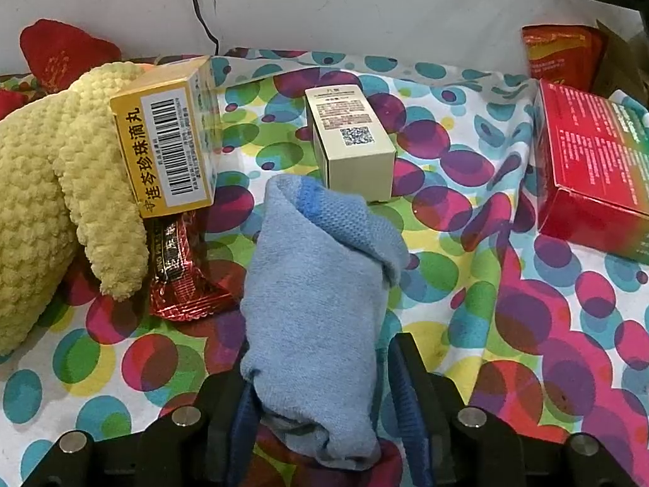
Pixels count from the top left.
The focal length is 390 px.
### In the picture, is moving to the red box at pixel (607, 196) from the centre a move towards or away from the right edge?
towards

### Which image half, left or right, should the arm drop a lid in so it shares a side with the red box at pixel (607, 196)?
right

